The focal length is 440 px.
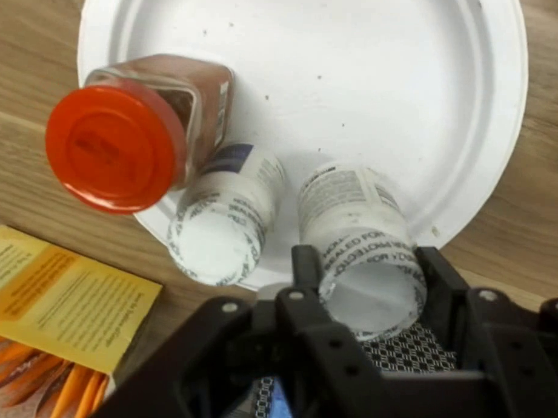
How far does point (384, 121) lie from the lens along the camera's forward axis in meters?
0.239

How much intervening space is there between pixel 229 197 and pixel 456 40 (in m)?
0.136

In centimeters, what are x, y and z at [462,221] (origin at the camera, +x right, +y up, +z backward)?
(9.9, -0.7, -23.9)

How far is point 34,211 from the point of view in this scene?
287 millimetres

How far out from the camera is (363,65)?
22.9 cm

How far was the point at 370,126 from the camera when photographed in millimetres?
241

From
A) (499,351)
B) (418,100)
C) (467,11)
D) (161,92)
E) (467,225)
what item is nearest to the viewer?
(499,351)

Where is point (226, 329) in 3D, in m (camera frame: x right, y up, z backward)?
(-0.013, -0.030, -0.108)

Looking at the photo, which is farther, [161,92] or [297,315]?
[161,92]

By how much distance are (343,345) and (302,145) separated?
0.548 feet

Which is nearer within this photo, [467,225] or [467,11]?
[467,11]

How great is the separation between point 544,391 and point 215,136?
168mm

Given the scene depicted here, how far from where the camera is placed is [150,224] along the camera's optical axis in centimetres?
26.5

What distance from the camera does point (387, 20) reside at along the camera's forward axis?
0.719 ft

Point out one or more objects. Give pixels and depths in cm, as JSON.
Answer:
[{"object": "white bottle", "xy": [351, 205], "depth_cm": 17.1}]

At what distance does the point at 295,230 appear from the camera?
265mm

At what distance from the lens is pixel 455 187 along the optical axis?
242 mm

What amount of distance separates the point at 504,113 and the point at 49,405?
0.287 meters
